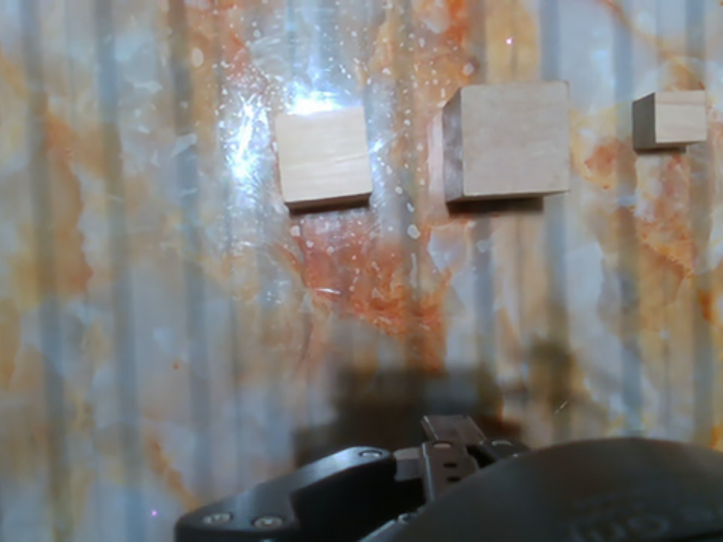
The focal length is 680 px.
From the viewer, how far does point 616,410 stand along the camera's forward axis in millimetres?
439

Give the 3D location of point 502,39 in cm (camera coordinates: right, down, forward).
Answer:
(8.6, -14.2, 42.4)

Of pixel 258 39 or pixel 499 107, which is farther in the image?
pixel 258 39

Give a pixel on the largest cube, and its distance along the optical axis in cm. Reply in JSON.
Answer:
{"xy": [503, 142], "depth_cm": 36.6}

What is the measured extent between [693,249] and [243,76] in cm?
30.0

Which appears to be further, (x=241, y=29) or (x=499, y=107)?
(x=241, y=29)

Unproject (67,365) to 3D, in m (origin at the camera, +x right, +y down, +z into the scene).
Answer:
(-0.184, 0.059, 0.420)

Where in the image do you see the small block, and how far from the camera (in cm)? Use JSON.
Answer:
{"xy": [669, 119], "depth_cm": 40.1}

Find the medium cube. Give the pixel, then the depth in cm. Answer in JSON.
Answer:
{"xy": [324, 155], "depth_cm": 37.4}

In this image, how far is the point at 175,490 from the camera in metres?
0.43

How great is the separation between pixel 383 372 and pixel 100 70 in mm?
256

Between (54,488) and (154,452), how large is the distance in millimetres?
67

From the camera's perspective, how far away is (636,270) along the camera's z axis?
0.43m

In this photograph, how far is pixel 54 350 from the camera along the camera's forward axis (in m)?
0.42

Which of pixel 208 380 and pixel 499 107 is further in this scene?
pixel 208 380

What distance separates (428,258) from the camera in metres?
0.43

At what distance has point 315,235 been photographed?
16.68 inches

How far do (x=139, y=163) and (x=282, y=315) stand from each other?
0.423ft

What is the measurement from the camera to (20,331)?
1.370 ft

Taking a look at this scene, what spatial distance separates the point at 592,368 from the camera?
1.434ft
